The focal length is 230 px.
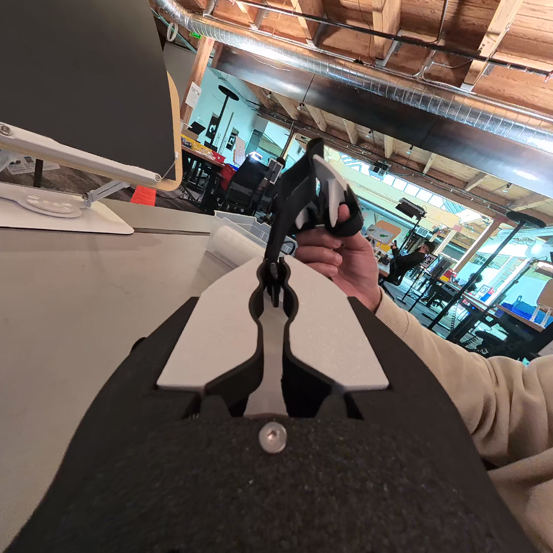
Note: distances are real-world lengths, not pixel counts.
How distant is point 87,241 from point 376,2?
3997 mm

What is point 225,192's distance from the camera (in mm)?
3122

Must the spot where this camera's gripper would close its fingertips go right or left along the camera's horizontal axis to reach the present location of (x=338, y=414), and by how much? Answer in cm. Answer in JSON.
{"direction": "right", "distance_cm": 1.6}

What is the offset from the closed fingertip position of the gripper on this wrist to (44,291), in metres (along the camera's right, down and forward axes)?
(-0.262, 0.027, 0.120)

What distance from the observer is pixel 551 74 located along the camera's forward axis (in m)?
2.211

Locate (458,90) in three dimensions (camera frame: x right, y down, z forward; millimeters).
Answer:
(2394, -2451, 3049)

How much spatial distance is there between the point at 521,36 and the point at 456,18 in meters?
0.714

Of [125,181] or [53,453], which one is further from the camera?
[125,181]

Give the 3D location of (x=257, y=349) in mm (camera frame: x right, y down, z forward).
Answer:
(-6, 23, 73)

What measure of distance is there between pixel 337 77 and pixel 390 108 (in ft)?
3.156

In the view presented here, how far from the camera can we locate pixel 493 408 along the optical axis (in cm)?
30.9

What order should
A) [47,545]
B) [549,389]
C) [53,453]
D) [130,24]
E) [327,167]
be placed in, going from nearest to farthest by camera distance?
[47,545] → [53,453] → [327,167] → [549,389] → [130,24]

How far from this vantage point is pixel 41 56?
0.947 feet

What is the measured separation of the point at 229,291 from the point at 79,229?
1.464ft

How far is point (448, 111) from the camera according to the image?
299.4cm

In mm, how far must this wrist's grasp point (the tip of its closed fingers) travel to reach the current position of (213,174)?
3676

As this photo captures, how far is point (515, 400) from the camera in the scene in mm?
313

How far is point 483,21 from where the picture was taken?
2602 millimetres

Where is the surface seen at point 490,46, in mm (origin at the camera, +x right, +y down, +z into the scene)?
(2226, -2384, 2408)

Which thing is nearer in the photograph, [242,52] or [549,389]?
[549,389]

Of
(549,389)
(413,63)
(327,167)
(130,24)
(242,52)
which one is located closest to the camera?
(327,167)

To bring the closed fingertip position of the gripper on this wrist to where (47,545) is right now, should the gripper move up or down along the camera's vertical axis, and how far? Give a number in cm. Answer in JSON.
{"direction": "down", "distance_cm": 5.3}

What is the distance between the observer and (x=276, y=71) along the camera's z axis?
174.23 inches

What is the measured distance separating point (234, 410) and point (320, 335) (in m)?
0.212

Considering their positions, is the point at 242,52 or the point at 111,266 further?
the point at 242,52

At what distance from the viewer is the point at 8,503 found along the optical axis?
132mm

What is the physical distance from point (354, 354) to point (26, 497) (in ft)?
0.692
